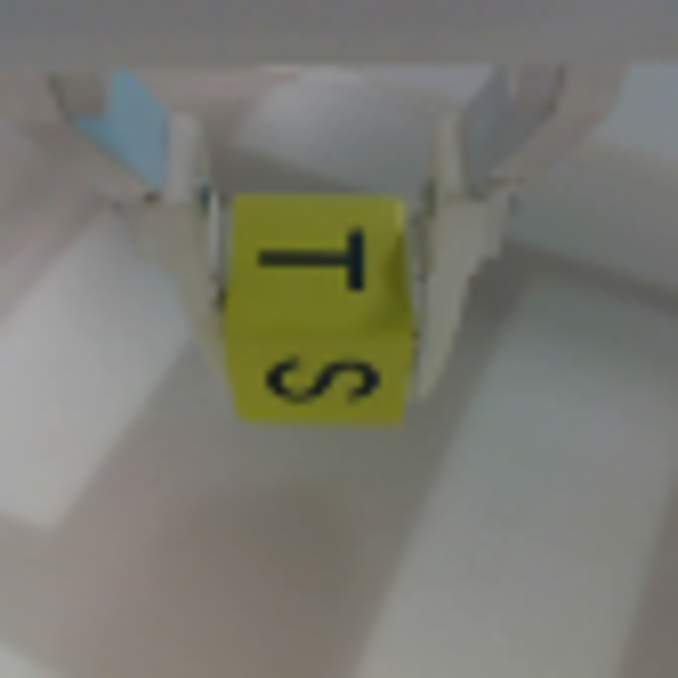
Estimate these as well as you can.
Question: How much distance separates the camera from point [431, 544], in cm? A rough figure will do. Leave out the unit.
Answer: 20

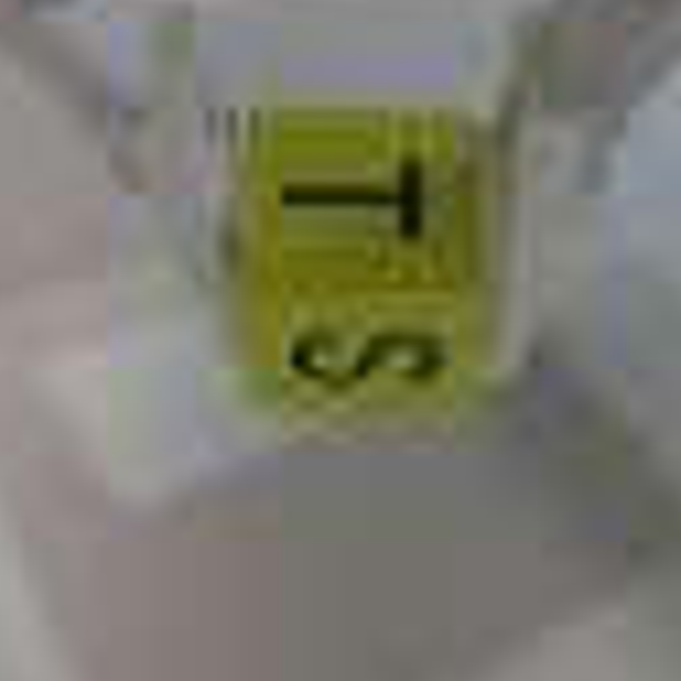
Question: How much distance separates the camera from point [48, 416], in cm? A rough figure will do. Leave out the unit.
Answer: 29

